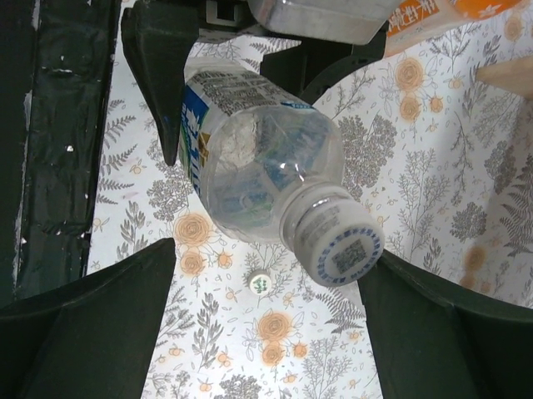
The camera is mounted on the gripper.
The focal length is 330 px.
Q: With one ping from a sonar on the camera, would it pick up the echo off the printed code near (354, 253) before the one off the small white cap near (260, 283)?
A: yes
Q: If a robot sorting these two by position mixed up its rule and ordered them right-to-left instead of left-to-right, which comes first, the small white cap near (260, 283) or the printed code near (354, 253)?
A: the printed code
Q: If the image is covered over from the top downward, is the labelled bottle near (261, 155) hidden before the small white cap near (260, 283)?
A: yes
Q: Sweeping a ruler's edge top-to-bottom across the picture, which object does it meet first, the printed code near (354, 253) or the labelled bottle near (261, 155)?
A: the labelled bottle
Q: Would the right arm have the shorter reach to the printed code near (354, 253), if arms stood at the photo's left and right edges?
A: yes
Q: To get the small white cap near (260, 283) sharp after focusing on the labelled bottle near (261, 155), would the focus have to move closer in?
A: no
